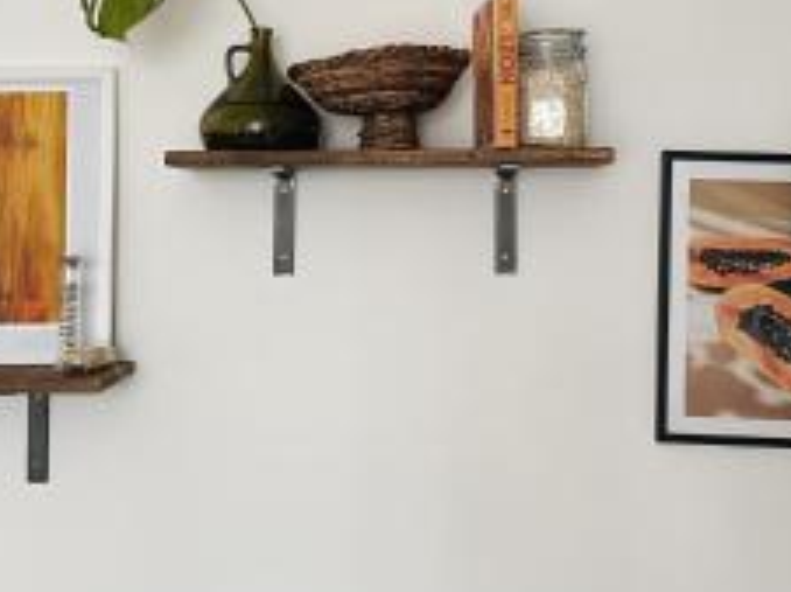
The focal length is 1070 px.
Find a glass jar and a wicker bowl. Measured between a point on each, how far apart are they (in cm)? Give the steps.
Glass jar: pixel (71, 320), depth: about 148.7 cm
Wicker bowl: pixel (383, 89), depth: about 141.9 cm
Gap across the image: about 53.5 cm
Depth gap = 148.7 - 141.9 = 6.8 cm
Distance = sqrt(gap across the image^2 + depth gap^2) = sqrt(53.5^2 + 6.8^2) = 53.9 cm
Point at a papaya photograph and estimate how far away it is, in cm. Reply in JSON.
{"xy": [754, 317], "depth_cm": 150.1}
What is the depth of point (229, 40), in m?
1.561
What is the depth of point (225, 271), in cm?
155.0
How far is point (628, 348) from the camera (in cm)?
152.3
